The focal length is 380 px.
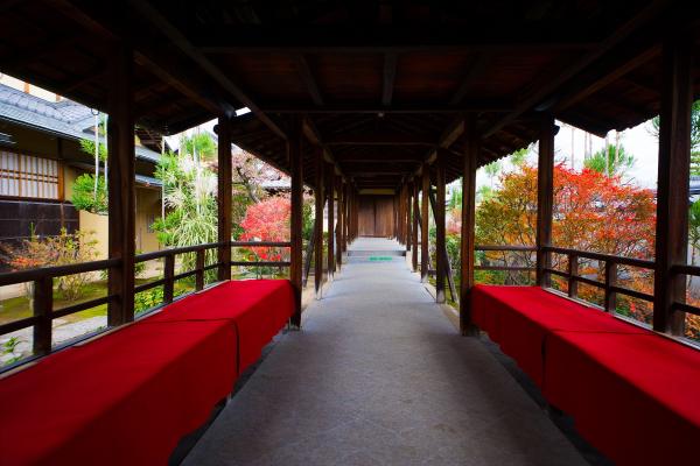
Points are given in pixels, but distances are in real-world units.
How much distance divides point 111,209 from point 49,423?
6.10 feet

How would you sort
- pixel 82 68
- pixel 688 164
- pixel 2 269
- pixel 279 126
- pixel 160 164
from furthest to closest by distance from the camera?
1. pixel 160 164
2. pixel 2 269
3. pixel 279 126
4. pixel 82 68
5. pixel 688 164

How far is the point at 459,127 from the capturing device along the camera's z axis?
6.05 meters

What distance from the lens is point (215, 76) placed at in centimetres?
357

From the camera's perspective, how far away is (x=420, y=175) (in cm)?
1196

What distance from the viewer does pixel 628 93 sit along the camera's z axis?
13.6 feet

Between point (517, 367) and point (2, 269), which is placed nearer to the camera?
point (517, 367)

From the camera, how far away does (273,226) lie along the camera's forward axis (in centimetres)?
1176

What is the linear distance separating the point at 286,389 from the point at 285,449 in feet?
3.08

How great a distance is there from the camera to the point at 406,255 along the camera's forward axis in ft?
43.2

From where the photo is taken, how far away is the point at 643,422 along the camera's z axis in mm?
1835

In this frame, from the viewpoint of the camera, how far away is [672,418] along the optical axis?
168 cm

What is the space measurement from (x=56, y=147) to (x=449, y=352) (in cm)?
1052

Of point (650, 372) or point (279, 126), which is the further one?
point (279, 126)

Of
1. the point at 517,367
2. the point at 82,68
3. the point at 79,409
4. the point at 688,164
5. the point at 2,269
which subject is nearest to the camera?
the point at 79,409

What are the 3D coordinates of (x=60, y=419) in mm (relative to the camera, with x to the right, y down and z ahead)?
(-1144, 739, 1512)

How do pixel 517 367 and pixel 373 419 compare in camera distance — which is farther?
pixel 517 367

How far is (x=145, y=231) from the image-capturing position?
13852 millimetres

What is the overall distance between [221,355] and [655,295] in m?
3.38

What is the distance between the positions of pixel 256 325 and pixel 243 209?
1050cm

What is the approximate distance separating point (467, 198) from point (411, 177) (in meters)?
8.08

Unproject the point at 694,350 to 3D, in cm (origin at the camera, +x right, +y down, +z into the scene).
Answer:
(230, 78, 256)

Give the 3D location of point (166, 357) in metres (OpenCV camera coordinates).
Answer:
(-1.06, 0.72, 2.21)
